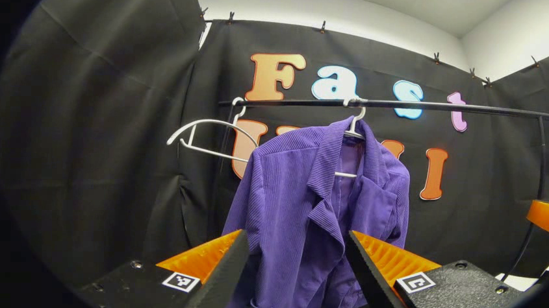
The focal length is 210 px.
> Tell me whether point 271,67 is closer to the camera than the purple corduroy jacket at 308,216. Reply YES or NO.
NO
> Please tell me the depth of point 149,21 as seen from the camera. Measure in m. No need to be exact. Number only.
0.51
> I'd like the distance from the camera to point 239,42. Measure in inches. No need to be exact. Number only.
40
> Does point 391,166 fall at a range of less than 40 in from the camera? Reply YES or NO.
YES
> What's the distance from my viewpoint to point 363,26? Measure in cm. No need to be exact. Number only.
159
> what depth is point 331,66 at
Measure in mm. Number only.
957
